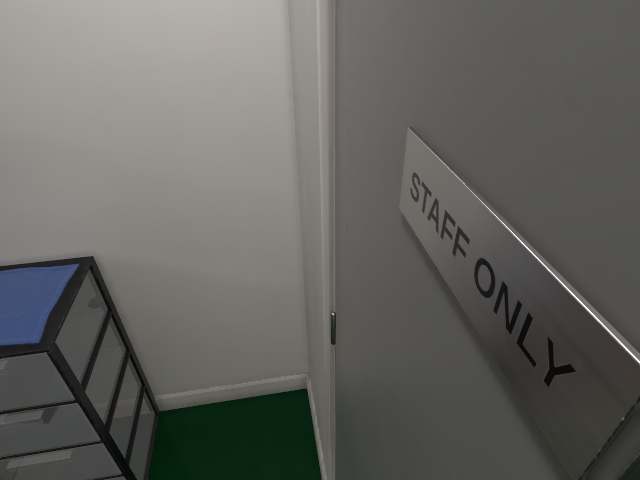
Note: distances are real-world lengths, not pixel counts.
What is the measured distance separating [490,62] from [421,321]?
0.654 feet

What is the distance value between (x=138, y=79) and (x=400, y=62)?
3.164 ft

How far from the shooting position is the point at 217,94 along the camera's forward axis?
111.1 centimetres

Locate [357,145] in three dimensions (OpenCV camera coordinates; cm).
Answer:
(4.3, -10.9, 47.0)

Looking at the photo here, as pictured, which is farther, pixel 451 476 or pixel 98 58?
pixel 98 58

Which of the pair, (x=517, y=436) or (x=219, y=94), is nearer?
(x=517, y=436)

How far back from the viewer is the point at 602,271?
0.140 metres

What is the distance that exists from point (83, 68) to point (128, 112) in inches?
5.48

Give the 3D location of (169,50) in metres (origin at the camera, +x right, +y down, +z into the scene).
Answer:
(-0.382, -0.482, 1.032)

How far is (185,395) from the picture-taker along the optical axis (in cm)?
179.8

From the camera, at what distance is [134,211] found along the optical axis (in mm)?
1269

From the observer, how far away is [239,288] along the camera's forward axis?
151.6 centimetres

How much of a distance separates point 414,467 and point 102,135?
1.130m

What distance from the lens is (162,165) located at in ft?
3.935

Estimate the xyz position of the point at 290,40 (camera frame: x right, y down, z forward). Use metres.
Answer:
(-0.076, -0.517, 1.052)

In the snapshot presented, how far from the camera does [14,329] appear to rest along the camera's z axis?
1065 millimetres

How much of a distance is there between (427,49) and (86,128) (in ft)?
3.666

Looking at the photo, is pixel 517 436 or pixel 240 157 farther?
pixel 240 157

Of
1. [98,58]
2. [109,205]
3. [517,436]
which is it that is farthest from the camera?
[109,205]

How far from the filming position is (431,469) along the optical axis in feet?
1.116

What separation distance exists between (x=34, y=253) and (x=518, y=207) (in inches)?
58.92

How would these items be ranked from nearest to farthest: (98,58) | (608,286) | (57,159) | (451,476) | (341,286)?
1. (608,286)
2. (451,476)
3. (341,286)
4. (98,58)
5. (57,159)

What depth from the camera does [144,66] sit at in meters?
1.043
